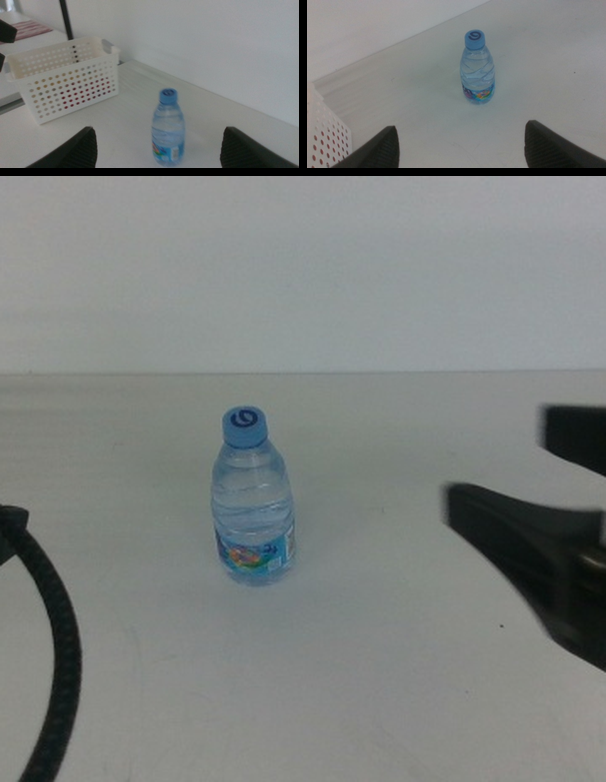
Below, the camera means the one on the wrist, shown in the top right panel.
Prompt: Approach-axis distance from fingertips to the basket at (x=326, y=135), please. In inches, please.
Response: Ignoring sideways offset, the basket at (x=326, y=135) is ahead of the fingertips along the gripper's axis by 7.5 in.

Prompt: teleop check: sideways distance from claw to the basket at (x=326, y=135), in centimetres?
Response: The side-to-side move that centers the gripper on the basket at (x=326, y=135) is 21.4 cm to the left.

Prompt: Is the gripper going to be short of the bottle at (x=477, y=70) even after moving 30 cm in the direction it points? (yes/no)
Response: No

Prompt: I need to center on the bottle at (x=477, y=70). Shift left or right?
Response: Aligning the TCP with the bottle at (x=477, y=70) requires a shift to the right.

